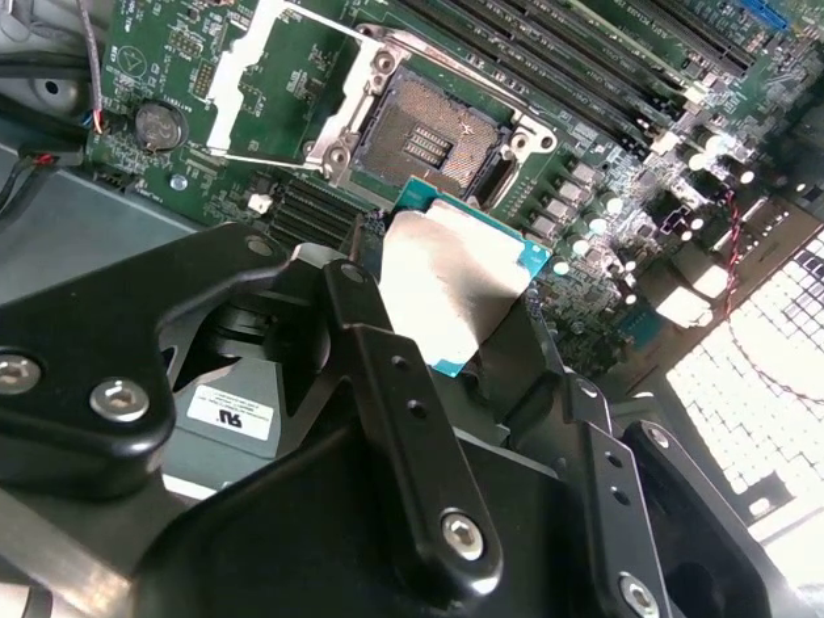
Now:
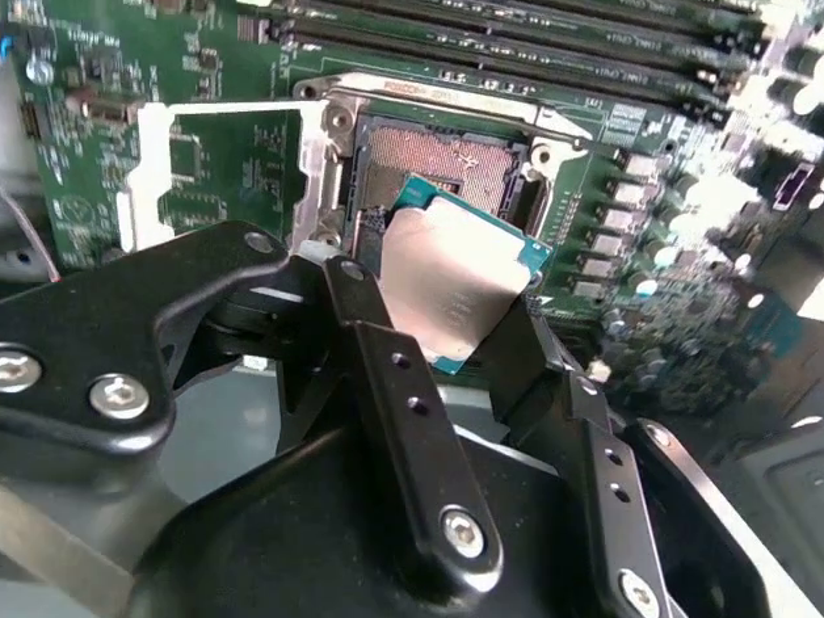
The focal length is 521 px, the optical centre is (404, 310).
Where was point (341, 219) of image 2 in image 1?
[355, 142]
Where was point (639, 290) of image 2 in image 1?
[555, 269]
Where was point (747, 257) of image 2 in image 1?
[633, 265]
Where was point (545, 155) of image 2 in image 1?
[521, 142]
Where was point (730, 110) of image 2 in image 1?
[650, 151]
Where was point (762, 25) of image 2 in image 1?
[685, 99]
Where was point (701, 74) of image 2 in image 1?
[639, 120]
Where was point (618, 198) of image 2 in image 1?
[561, 192]
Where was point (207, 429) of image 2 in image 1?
hidden
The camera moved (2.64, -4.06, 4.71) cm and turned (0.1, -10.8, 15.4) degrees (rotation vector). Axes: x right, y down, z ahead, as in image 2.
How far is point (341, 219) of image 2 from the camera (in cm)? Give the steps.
Match in image 1: (355, 142)
Lens distortion: small
Without the rotation = (355, 142) rotated by (-0.1, 10.8, -15.4) degrees = (410, 150)
Disparity in x = 410 - 341 = 69 px
Pixels from centre = 410 - 404 = 6 px
Depth = (focal length · move right - pixels from centre · move ahead) / disparity = (521 · 2.64 - 6 · 4.71) / 69 = (1375.44 - 28.26) / 69 = 1347.18 / 69 = 19.5 cm
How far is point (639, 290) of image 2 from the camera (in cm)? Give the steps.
Match in image 1: (555, 269)
Lens distortion: small
Without the rotation = (555, 269) rotated by (-0.1, 10.8, -15.4) degrees = (650, 212)
Disparity in y = 212 - 290 = -78 px
Pixels from centre = 212 - 310 = -98 px
Depth = (focal length · move down - pixels from centre · move ahead) / disparity = (521 · (-4.06) - (-98) · 4.71) / (-78) = (-2115.26 - (-461.58)) / (-78) = -1653.68 / (-78) = 21.2 cm
